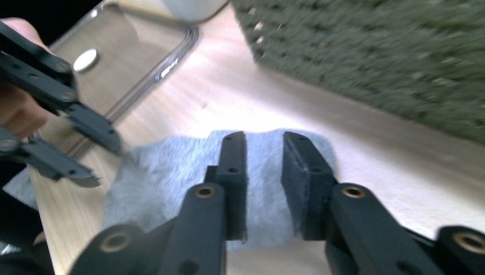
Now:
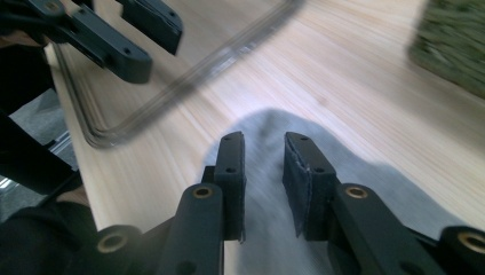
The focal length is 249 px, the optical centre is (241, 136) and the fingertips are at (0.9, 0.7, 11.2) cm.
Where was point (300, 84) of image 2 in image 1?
[191, 97]
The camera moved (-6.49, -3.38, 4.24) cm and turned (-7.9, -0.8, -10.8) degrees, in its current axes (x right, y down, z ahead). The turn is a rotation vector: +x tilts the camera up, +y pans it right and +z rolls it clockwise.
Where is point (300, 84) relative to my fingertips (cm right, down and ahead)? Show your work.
In image 1: (191, 97)
Lens distortion: small
Corrected for the turn = (191, 97) rotated by (7.9, 0.8, 10.8) degrees = (205, 52)
Disparity in x = 205 - 300 = -95 px
Pixels from centre = 205 - 241 = -36 px
Depth = (focal length × move right - pixels from centre × move ahead) / disparity = (249 × (-6.49) - (-36) × 4.24) / (-95) = (-1616.01 - (-152.64)) / (-95) = -1463.37 / (-95) = 15.4 cm
Right of the camera = (x - centre x) × depth / focal length = (300 - 241) × 15.4 / 249 = 3.6 cm
Down from the camera = (y - centre y) × depth / focal length = (84 - 136) × 15.4 / 249 = -3.2 cm
From the fingertips = (right, down, depth) - fingertips = (3.6, -3.2, 15.4) - (0.9, 0.7, 11.2) = (2.7, -3.9, 4.2) cm
Would closing now pinch that exact spot? no
